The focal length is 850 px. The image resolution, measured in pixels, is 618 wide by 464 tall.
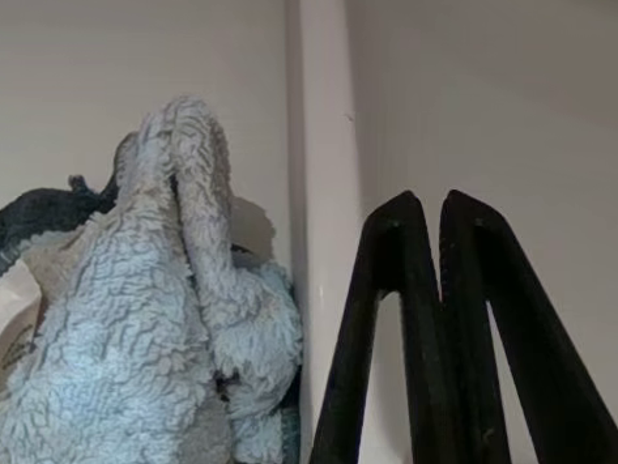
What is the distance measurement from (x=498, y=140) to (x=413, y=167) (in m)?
0.05

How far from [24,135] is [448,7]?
0.21m

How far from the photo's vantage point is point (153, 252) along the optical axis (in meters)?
0.20

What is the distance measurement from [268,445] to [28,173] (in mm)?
161

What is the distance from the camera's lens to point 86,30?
1.266 ft

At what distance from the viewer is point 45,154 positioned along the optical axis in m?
0.34

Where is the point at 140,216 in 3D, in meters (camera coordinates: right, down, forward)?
(-0.039, -0.003, 0.204)

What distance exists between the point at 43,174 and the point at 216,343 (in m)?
0.15

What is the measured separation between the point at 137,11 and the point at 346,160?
7.84 inches

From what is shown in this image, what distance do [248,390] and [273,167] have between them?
0.13m

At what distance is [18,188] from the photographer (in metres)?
0.33

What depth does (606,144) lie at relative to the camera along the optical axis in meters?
0.38

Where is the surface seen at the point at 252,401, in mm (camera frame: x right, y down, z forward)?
(-14, 44, 221)

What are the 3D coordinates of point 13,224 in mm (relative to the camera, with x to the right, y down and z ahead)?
(-91, -2, 268)

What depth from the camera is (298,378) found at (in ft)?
0.75

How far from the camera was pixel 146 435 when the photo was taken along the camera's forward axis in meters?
0.20

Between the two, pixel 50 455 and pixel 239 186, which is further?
pixel 239 186

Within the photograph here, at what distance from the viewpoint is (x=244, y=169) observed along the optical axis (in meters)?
0.34

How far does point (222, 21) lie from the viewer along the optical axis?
391 millimetres
